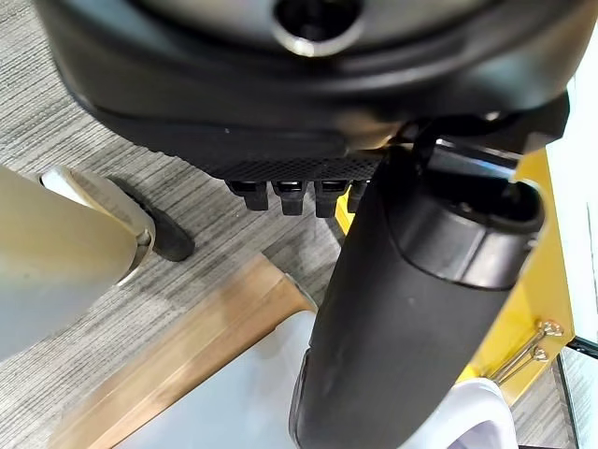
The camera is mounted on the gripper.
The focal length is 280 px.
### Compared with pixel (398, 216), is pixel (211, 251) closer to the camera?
no

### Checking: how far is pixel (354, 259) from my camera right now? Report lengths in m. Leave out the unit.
0.076

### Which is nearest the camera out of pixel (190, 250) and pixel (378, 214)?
pixel (378, 214)

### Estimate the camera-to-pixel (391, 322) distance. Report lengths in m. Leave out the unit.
0.073

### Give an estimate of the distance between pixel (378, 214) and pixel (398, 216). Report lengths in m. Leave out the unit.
0.006

